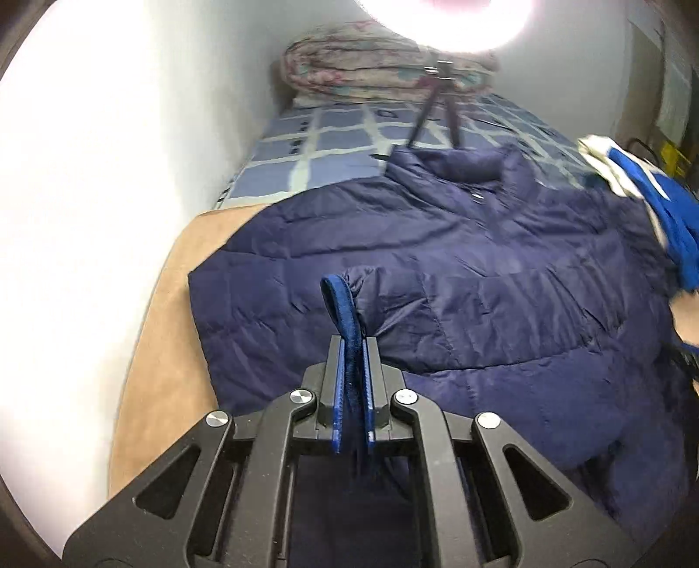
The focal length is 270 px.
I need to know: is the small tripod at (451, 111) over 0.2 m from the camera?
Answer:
Yes.
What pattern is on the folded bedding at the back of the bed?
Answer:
a floral print
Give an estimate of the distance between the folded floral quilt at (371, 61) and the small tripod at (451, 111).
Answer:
0.587 m.
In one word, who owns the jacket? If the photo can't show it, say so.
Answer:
Unknown
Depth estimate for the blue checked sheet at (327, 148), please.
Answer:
0.530 m.
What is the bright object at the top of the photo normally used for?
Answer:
giving light
